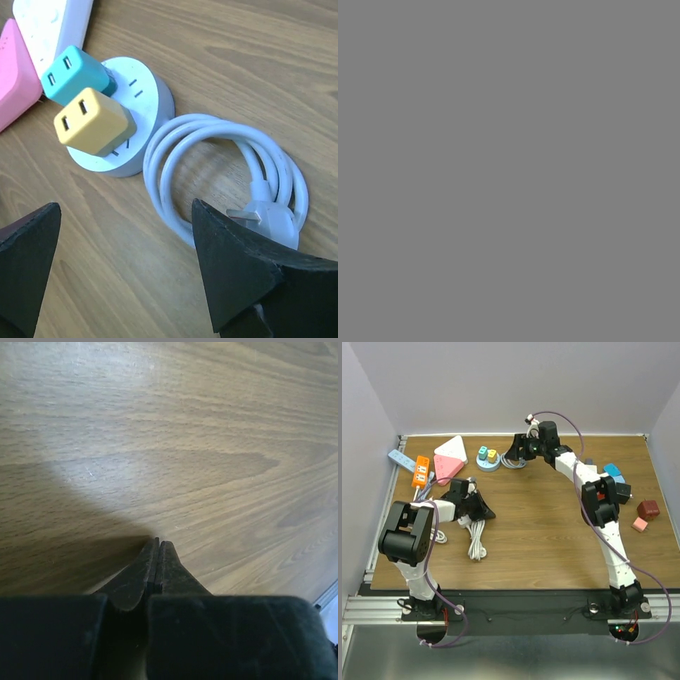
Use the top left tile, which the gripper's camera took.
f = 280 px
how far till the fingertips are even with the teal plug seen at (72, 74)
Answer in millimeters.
97

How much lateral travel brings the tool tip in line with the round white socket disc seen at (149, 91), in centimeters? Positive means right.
+1.6

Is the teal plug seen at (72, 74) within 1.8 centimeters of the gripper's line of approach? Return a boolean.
false

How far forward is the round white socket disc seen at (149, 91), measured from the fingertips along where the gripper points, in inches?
3.9

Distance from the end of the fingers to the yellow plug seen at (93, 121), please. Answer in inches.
2.5

